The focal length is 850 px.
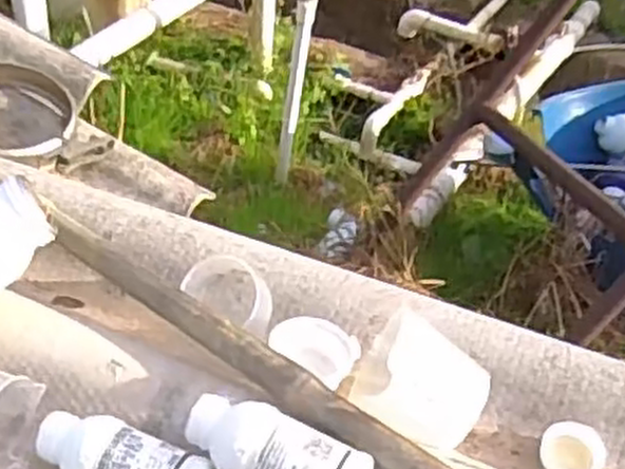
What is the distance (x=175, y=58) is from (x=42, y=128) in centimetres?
117.2

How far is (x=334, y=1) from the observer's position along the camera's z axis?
2.685m

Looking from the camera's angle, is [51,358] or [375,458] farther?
[51,358]

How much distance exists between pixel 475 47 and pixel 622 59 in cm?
46.8

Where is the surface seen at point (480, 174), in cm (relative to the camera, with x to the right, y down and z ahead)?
(39.7, -14.0, 207.3)

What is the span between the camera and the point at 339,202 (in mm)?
1928

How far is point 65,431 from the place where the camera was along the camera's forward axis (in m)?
0.482

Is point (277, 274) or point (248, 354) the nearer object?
point (248, 354)

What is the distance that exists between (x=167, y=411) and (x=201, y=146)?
1.634 metres

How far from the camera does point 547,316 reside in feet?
4.882

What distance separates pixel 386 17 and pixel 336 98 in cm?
46.4

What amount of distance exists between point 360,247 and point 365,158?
0.736m

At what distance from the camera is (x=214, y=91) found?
2.212 metres

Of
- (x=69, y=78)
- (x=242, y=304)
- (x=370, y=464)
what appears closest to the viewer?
(x=370, y=464)

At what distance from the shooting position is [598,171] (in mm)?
1811

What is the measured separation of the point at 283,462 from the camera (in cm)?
45.4

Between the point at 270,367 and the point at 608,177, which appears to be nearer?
the point at 270,367

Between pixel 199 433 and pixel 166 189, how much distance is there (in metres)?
0.731

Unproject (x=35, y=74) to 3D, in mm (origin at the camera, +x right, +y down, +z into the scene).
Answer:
(-399, -230, 1208)

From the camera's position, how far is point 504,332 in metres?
0.591

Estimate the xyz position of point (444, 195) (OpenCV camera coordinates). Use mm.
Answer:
(294, -85, 1945)

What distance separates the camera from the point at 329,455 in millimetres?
457

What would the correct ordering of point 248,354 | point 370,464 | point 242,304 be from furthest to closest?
point 242,304, point 248,354, point 370,464
